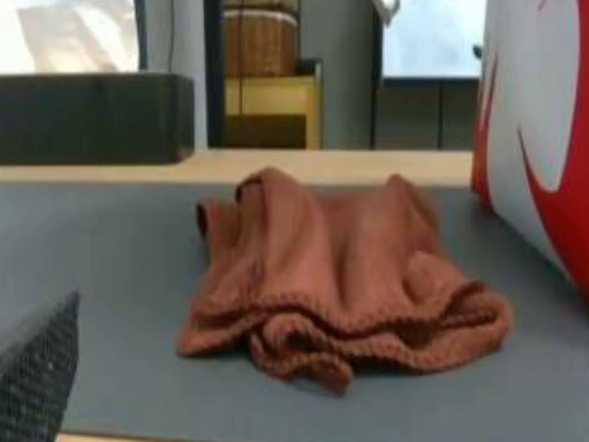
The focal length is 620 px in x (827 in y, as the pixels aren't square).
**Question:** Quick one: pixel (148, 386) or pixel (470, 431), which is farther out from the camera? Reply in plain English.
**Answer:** Comparing pixel (470, 431) with pixel (148, 386), the object at greater depth is pixel (148, 386).

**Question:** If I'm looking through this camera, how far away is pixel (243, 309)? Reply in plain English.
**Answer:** The image puts pixel (243, 309) at a depth of 23.9 cm.

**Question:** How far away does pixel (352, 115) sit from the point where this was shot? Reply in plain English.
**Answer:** The camera sees pixel (352, 115) at a depth of 271.1 cm.

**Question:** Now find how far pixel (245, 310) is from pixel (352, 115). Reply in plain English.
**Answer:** Measured point to point, pixel (352, 115) and pixel (245, 310) are 251.3 cm apart.

